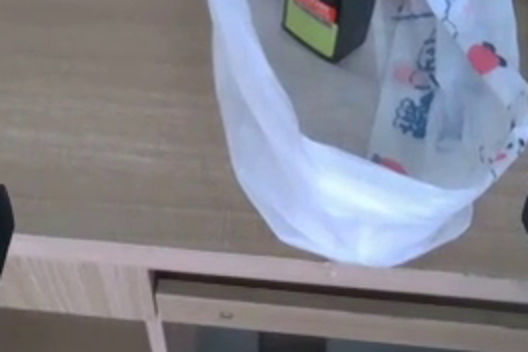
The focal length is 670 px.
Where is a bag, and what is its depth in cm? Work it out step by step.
Pixel: (375, 139)
Endpoints: (215, 71), (516, 44)
Size in the image = √((516 − 215)² + (71 − 44)²) = 302 px
True size ≈ 21.4 cm
Distance = focal length × true size / size in the image = 670 × 21.4 / 302 = 47.5 cm
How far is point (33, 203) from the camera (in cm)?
44.2
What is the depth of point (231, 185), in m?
0.452
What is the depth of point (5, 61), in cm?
51.7
